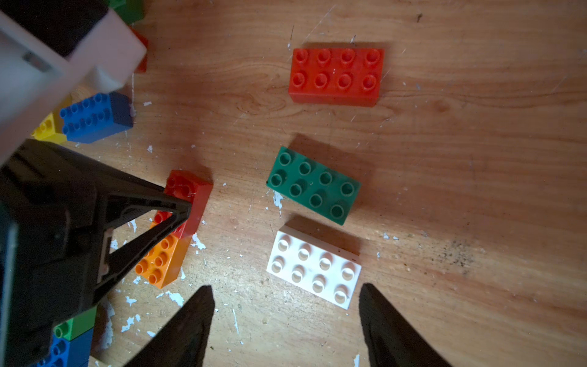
Lining my fingers up with the dark green brick at [319, 187] takes a sideways move of 2.1 cm right.
From the wrist cam's viewpoint, getting the tool on the dark green brick at [319, 187] means going up.
